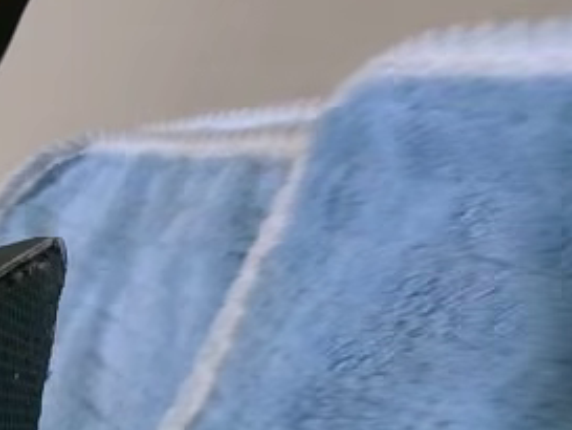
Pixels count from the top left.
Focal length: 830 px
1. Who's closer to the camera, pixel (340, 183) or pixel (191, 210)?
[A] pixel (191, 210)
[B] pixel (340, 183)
[B] pixel (340, 183)
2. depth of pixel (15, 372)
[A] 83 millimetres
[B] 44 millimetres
[A] 83 millimetres
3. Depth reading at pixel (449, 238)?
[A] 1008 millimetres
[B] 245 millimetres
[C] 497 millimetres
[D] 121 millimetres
[D] 121 millimetres
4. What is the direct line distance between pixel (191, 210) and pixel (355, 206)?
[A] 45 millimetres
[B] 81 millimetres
[B] 81 millimetres
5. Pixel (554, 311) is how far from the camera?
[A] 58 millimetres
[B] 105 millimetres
[B] 105 millimetres
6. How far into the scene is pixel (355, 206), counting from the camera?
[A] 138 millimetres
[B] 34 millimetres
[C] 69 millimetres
[A] 138 millimetres
